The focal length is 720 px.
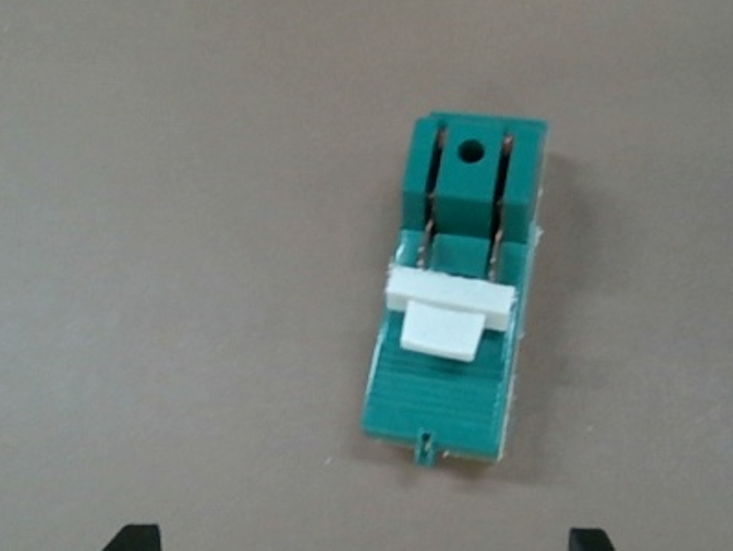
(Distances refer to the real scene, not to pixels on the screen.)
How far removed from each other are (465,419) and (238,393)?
0.090m

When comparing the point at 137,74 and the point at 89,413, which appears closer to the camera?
the point at 89,413

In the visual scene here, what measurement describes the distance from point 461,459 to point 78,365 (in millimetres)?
150

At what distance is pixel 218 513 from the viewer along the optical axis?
0.247 m

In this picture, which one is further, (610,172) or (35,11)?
(35,11)

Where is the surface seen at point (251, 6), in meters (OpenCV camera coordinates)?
(-0.051, -0.120, 0.327)

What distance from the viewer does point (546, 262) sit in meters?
0.257

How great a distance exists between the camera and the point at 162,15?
33.4cm

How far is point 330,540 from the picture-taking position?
236mm

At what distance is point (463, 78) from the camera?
0.292 meters

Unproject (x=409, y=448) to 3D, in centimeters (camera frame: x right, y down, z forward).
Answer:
(1.5, 5.9, 24.2)

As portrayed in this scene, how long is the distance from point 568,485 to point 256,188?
16.4cm

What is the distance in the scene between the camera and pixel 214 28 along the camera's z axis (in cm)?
32.6

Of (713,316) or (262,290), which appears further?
(262,290)

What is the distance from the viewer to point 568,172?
269mm

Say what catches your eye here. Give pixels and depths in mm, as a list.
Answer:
- white lever [448,312]: 211 mm

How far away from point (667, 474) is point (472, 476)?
0.208 feet

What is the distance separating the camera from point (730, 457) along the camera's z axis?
22.1 centimetres
